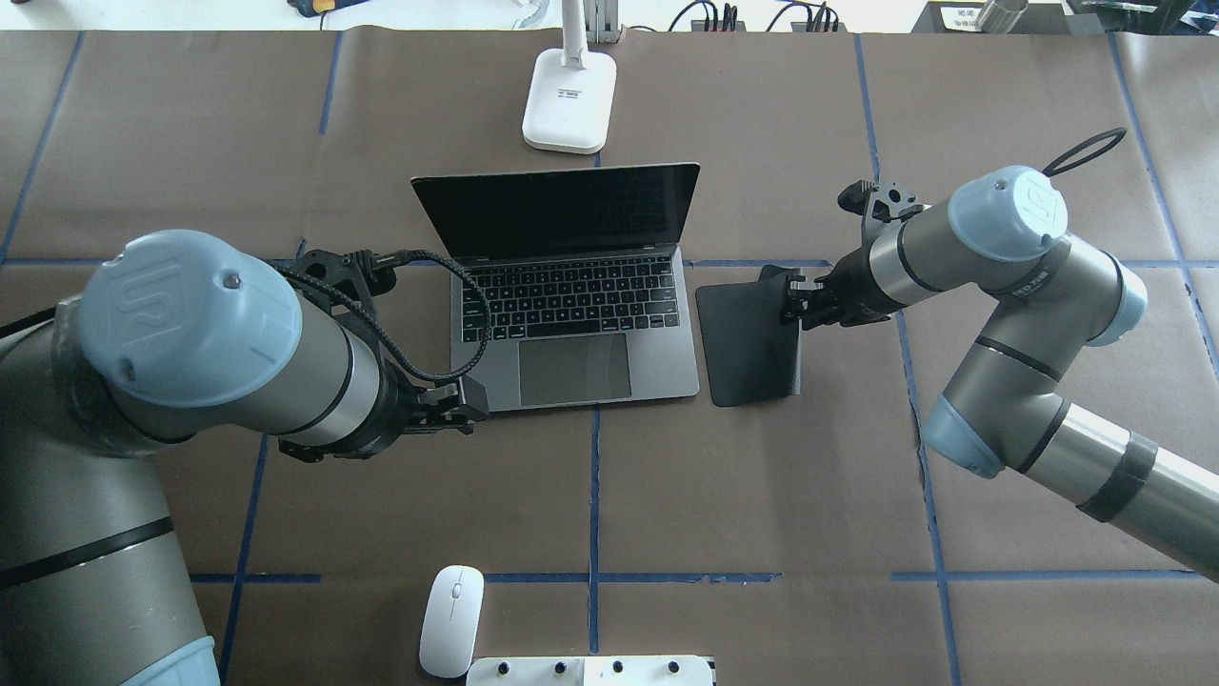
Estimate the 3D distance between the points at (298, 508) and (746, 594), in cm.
52.8
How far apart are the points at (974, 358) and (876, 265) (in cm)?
12.0
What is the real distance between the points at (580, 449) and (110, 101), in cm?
87.3
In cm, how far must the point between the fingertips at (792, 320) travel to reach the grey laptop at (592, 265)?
26.9
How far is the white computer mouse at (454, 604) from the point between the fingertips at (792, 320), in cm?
51.2
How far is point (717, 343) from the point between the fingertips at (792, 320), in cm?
9.8
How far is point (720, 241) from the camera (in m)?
0.91
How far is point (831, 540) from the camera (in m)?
0.77
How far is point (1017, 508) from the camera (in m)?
0.79
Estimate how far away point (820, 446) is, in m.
0.82
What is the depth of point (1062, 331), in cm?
55.7
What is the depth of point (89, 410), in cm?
29.5
